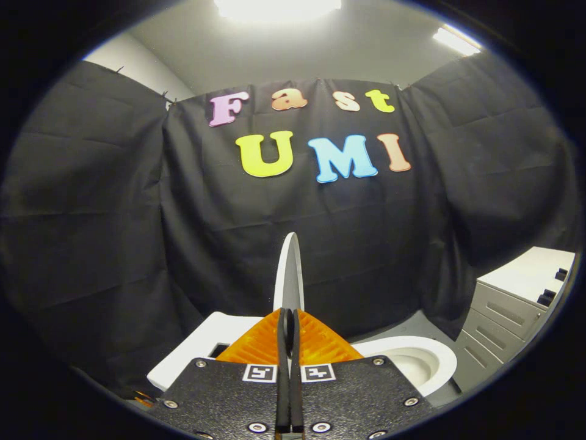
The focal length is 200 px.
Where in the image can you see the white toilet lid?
[289,268]

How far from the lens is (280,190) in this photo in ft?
3.33

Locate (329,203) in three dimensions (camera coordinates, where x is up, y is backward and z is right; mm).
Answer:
(102, -1036, 191)

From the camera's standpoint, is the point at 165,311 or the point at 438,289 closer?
the point at 165,311

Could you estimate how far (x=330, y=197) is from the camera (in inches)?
40.86

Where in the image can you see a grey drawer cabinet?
(504, 312)

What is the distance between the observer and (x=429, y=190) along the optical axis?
109.3 centimetres

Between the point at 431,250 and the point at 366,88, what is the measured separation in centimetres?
141.5

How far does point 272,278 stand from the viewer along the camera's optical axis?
98.7cm

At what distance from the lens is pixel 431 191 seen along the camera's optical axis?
3.574ft

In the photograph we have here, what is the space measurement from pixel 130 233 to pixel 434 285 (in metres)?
1.86

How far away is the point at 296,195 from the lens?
1.02 m

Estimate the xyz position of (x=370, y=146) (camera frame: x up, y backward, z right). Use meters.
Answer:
(0.510, -1.075, 0.470)

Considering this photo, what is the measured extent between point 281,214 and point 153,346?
1032 millimetres

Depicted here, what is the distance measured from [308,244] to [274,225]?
20.4 cm

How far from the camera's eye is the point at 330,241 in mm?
1026

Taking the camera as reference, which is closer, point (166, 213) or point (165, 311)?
point (165, 311)

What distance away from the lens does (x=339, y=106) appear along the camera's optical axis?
1.09 m

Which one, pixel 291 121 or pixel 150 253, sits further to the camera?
pixel 291 121
